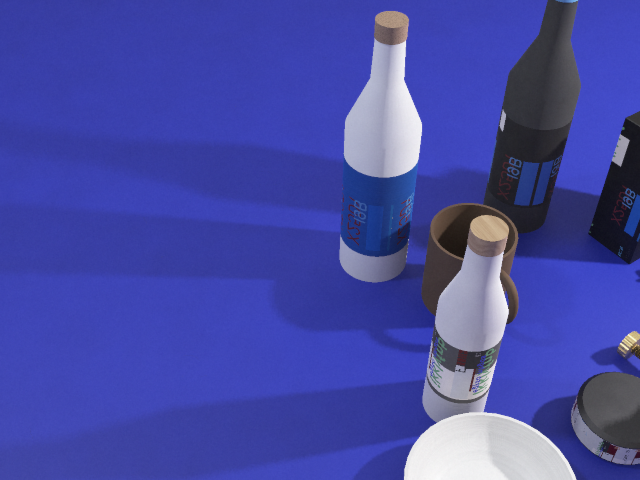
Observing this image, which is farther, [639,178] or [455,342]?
[639,178]

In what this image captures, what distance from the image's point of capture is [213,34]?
1309 mm

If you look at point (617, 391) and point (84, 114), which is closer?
point (617, 391)

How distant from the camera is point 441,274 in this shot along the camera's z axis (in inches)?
33.70

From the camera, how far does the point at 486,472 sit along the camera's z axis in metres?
0.761

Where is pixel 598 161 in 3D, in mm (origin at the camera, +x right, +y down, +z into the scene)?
(360, -102, 1094)

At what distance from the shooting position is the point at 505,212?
0.979m

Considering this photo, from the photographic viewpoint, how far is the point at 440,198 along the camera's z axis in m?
1.037

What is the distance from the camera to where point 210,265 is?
3.115 feet

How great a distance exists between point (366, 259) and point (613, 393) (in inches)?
11.14

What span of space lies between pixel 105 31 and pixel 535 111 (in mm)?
731

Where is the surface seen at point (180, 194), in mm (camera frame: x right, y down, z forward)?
(-171, -56, 1036)

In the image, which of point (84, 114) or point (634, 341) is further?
point (84, 114)

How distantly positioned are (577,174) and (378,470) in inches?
19.91

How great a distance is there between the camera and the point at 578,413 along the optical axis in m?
0.779

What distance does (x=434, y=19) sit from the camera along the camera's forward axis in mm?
1352

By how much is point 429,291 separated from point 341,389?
145 mm
